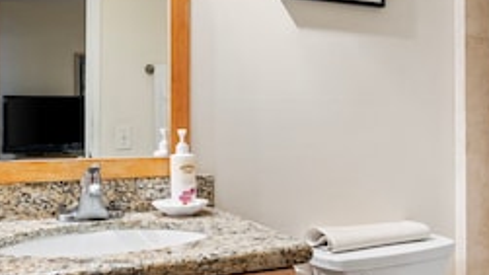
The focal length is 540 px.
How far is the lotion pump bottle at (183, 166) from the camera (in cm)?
143.3
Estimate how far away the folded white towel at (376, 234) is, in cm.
166.5
